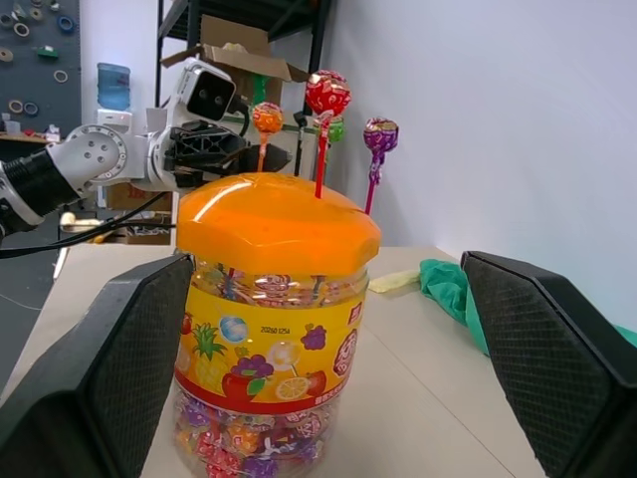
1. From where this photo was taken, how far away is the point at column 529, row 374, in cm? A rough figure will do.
That's 7 cm.
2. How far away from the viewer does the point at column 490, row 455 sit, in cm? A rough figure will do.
Maybe 35 cm.
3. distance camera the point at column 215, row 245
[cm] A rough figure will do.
Estimated at 24 cm.
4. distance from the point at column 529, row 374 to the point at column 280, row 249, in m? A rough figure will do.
The distance is about 0.17 m.
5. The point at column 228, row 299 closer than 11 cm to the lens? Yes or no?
No
